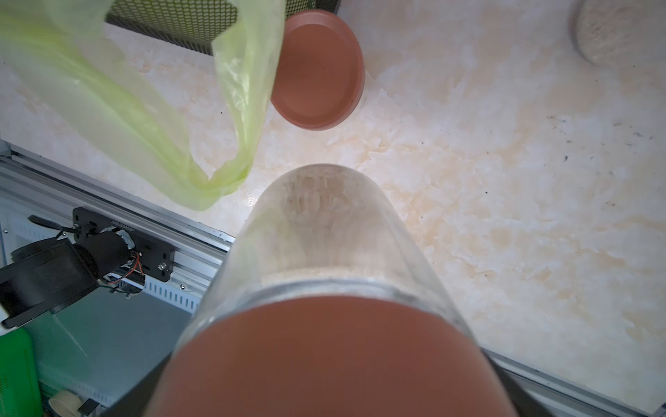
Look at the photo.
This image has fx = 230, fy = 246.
### Determine whether the point at (478,102) is located at a distance greater than 16 cm from the camera.
Yes.

### How far does the point at (361,136) lie from the point of view of this shot, in centimeters? Number only.
30.0

### What is the direct line distance between the point at (560,190) and the point at (121,360), in centimeters? Number only.
83.3

